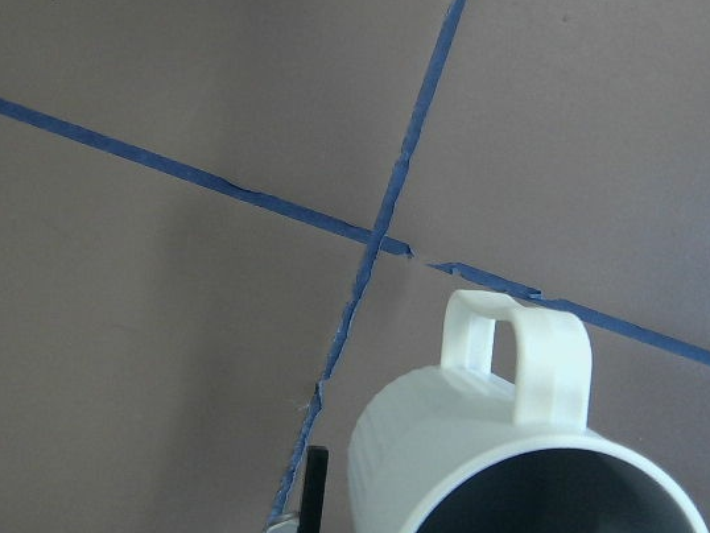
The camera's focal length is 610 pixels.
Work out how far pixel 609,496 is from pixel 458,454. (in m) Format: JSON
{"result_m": 0.070}
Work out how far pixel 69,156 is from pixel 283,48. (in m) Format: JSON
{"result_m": 0.159}
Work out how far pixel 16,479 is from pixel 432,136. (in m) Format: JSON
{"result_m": 0.371}
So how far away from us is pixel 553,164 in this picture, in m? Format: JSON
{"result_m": 0.432}
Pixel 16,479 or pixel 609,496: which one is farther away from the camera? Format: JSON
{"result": "pixel 16,479"}
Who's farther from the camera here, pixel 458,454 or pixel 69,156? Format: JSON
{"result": "pixel 69,156"}
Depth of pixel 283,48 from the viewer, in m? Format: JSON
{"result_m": 0.408}
